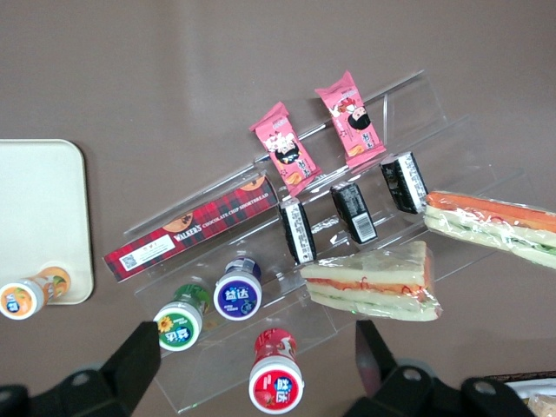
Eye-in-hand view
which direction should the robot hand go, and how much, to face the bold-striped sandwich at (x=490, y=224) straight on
right by 22.6 cm and up by 1.2 cm

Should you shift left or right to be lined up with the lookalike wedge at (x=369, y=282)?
right

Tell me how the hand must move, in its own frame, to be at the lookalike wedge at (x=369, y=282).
right by 9.7 cm, down by 4.4 cm and forward by 17.7 cm

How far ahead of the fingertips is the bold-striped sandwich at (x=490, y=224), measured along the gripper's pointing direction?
approx. 19.5 cm

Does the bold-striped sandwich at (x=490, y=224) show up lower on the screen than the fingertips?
no

